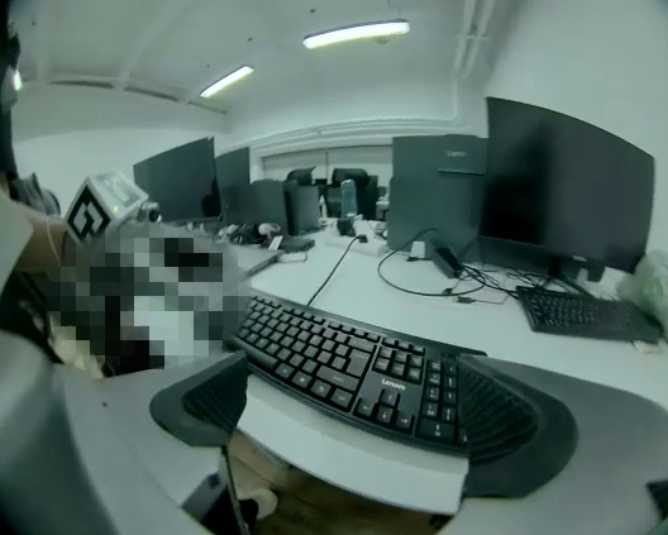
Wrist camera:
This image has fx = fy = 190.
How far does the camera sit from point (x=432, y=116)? 2.128m.
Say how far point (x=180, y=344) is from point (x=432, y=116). 3.410m.
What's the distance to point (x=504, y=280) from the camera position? 0.415m.
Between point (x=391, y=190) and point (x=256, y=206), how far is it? 0.559m.
